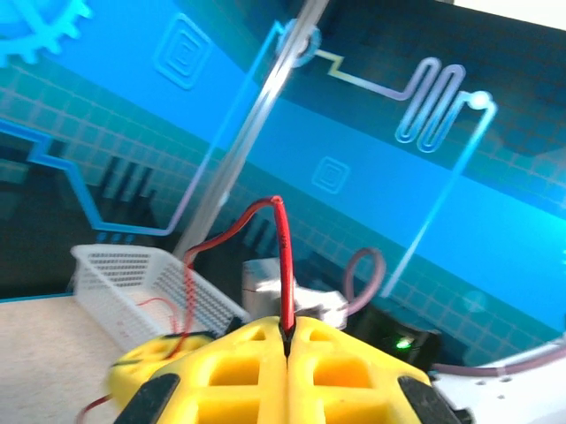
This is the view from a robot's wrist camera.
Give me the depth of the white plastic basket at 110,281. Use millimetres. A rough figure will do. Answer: The white plastic basket at 110,281 is at a depth of 747 millimeters.
